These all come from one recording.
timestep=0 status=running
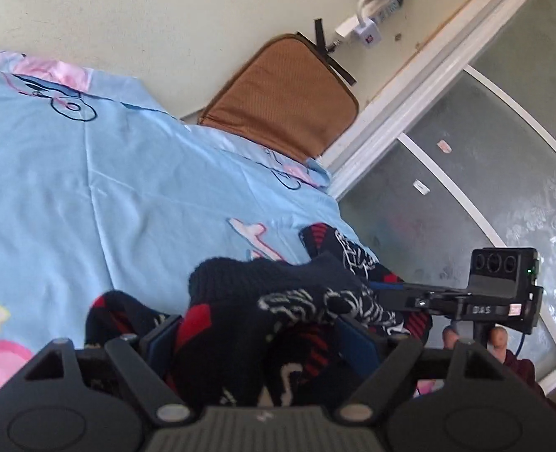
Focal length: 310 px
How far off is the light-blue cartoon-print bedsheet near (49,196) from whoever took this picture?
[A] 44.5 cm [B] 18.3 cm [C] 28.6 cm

B

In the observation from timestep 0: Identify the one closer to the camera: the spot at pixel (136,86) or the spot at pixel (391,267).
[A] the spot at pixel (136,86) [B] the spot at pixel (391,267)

A

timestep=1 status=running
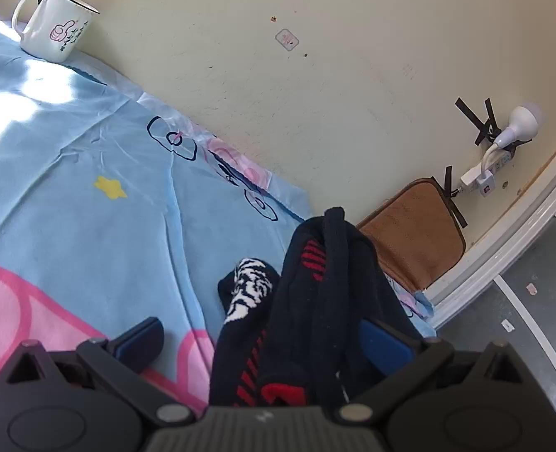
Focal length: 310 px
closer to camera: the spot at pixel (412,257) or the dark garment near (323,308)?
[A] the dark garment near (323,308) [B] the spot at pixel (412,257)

A

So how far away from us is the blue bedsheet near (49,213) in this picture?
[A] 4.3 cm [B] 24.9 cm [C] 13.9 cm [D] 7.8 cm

C

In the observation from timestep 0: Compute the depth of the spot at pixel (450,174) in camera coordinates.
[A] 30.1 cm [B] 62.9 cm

B

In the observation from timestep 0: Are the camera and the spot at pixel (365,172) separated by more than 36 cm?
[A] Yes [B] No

A

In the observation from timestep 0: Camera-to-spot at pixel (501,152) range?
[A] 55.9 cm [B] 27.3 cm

A

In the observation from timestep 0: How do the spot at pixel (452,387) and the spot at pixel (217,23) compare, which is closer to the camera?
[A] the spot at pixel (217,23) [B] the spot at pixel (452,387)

B

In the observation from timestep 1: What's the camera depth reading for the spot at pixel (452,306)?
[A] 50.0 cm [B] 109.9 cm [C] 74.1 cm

C

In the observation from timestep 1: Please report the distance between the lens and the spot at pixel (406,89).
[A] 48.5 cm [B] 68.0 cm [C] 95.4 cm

A

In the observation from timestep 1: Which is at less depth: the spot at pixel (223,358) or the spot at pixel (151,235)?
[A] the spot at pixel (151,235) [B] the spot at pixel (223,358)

B

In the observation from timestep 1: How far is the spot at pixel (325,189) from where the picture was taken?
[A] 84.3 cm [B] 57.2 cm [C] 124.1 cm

B

